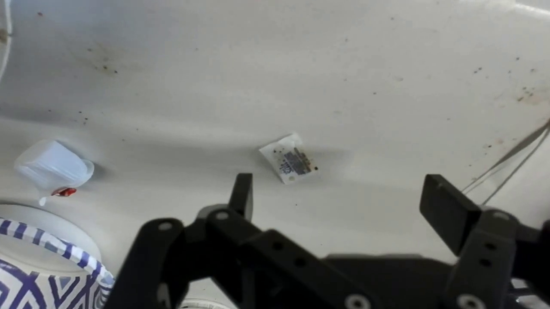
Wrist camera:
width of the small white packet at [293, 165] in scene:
2.4 cm
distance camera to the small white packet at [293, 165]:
21.1 cm
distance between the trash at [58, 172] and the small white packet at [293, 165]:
14.7 cm
